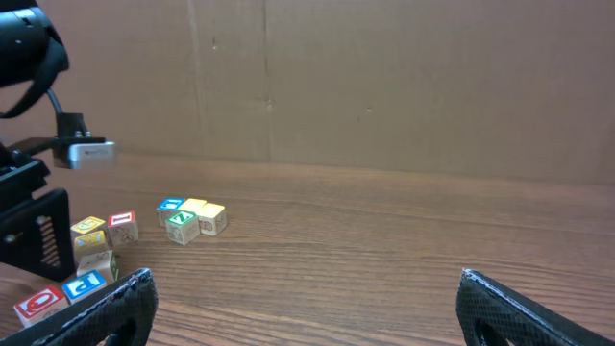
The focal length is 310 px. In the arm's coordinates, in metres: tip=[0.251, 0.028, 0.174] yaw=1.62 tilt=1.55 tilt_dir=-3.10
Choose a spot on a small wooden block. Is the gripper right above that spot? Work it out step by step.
Small wooden block: at (183, 222)
Where the gripper would land: below the picture
Error right in the picture ≈ -0.156 m
Error up in the picture ≈ 0.260 m
Picture right, in the arm's axes = (cos(yaw), sin(yaw)) = (cos(1.62), sin(1.62)) = (-0.049, 0.999)
Picture up, in the arm's axes = (-sin(yaw), cos(yaw)) = (-0.999, -0.049)
Move = error right · picture right + error up · picture up = -0.156 · (-0.049, 0.999) + 0.260 · (-0.999, -0.049) = (-0.252, -0.169) m
Goal = tip + move = (0.251, 0.028) + (-0.252, -0.169) = (-0.001, -0.141) m
Length of the move = √((-0.252)² + (-0.169)²) = 0.303 m
Lined up (within 0.02 m)? 0.303 ≥ 0.02, so no
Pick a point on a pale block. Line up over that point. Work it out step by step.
Pale block: at (99, 262)
Where the gripper would land: below the picture
Error right in the picture ≈ -0.220 m
Error up in the picture ≈ 0.185 m
Picture right, in the arm's axes = (cos(yaw), sin(yaw)) = (cos(1.62), sin(1.62)) = (-0.049, 0.999)
Picture up, in the arm's axes = (-sin(yaw), cos(yaw)) = (-0.999, -0.049)
Move = error right · picture right + error up · picture up = -0.220 · (-0.049, 0.999) + 0.185 · (-0.999, -0.049) = (-0.174, -0.229) m
Goal = tip + move = (0.251, 0.028) + (-0.174, -0.229) = (0.077, -0.201) m
Length of the move = √((-0.174)² + (-0.229)²) = 0.288 m
Already lined up (within 0.02 m)? 0.288 ≥ 0.02, so no
